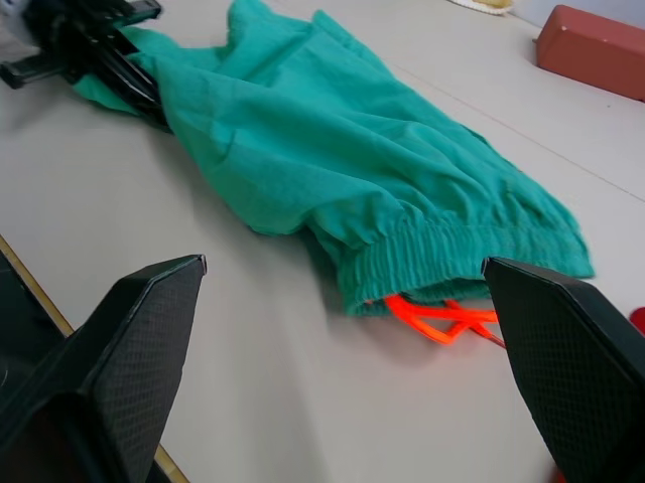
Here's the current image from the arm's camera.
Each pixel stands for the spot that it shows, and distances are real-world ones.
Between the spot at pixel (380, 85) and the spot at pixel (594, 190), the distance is 0.198m.
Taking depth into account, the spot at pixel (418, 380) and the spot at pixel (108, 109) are 0.269m apart.
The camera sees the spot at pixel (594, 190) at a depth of 0.321m.
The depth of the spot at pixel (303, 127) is 0.220m.
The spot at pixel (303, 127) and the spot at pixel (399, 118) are 0.083m apart.
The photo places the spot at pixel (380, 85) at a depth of 0.285m.
